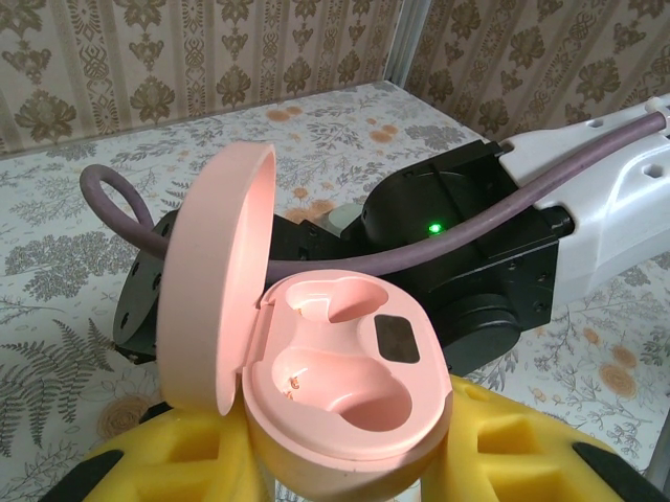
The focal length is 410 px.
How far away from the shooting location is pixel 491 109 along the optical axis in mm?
840

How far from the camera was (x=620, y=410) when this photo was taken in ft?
1.35

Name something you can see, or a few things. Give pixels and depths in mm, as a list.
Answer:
- lid [208,314]: 50 mm
- pink oval charging case [351,392]: 78 mm

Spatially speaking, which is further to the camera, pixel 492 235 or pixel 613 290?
pixel 613 290

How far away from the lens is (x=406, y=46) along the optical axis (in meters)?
0.90

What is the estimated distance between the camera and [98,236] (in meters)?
0.43

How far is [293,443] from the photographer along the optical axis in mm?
62

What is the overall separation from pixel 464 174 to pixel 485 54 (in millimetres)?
763

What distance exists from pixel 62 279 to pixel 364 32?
0.73 m

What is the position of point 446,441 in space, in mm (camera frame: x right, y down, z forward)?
(17, 31, 65)

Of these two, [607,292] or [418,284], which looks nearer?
[418,284]

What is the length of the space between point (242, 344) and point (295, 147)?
589 millimetres

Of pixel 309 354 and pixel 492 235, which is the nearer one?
pixel 309 354

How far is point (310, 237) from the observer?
0.18 meters

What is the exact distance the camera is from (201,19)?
23.15 inches

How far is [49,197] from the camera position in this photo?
0.46 m

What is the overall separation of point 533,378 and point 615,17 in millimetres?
600

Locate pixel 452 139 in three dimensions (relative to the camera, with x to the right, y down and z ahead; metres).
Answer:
(0.216, -0.212, 0.771)
